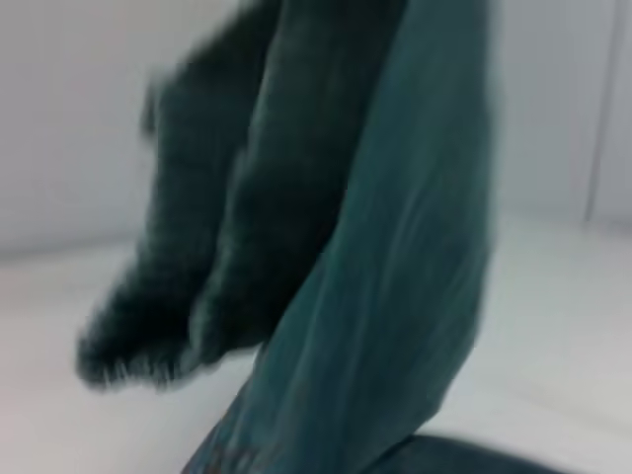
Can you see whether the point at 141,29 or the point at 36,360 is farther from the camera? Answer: the point at 141,29
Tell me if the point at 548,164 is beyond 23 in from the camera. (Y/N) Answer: Y
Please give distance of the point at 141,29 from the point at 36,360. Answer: 18.0 in
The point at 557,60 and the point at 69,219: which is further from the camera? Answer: the point at 557,60
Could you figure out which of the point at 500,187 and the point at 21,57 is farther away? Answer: the point at 500,187
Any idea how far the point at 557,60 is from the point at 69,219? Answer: 28.6 in
